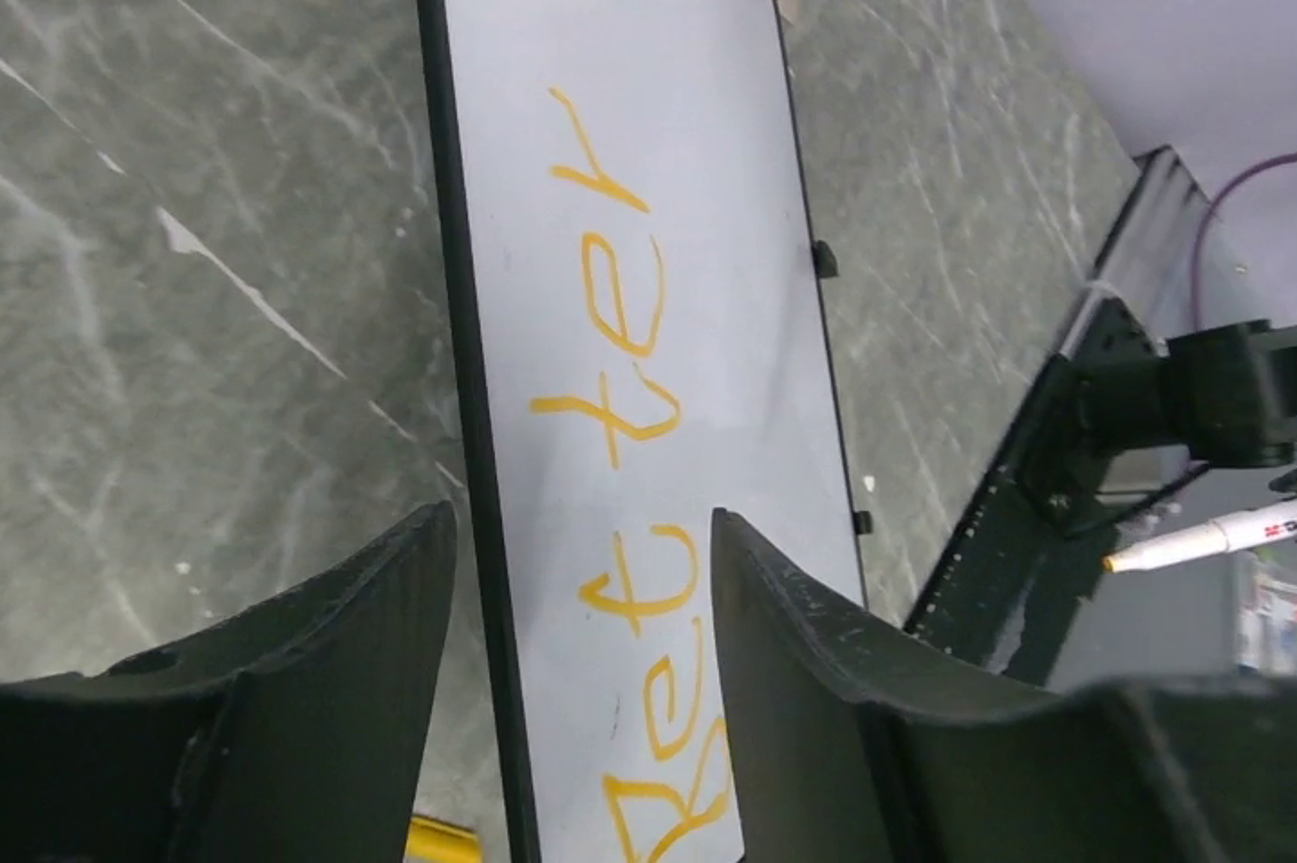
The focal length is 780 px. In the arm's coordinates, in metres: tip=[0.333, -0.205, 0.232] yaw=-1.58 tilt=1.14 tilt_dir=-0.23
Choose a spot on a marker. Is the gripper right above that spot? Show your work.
Marker: pixel (1240, 529)
Going straight down, the gripper lands at: (515, 537)
Error right in the image: about 0.184 m
Error up in the image: about 0.007 m
Image right, in the arm's axes = (cos(yaw), sin(yaw)) = (cos(-1.58), sin(-1.58)) = (-0.009, -1.000)
Image up, in the arm's axes = (-sin(yaw), cos(yaw)) = (1.000, -0.009)
Move = error right * image right + error up * image up = 0.184 * (-0.009, -1.000) + 0.007 * (1.000, -0.009) = (0.005, -0.184) m
Goal = tip + move = (0.333, -0.205) + (0.005, -0.184) = (0.338, -0.389) m
Length of the move = sqrt(0.005^2 + (-0.184)^2) = 0.184 m
Lined up (within 0.02 m)? 0.184 >= 0.02, so no
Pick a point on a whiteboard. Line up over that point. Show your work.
Whiteboard: pixel (634, 286)
Going straight down, the gripper lands at: (515, 537)
Error right in the image: about 0.049 m
Error up in the image: about 0.084 m
Image right, in the arm's axes = (cos(yaw), sin(yaw)) = (cos(-1.58), sin(-1.58)) = (-0.009, -1.000)
Image up, in the arm's axes = (-sin(yaw), cos(yaw)) = (1.000, -0.009)
Move = error right * image right + error up * image up = 0.049 * (-0.009, -1.000) + 0.084 * (1.000, -0.009) = (0.084, -0.050) m
Goal = tip + move = (0.333, -0.205) + (0.084, -0.050) = (0.417, -0.255) m
Length of the move = sqrt(0.084^2 + (-0.050)^2) = 0.098 m
Already lined up (within 0.02 m)? 0.098 >= 0.02, so no
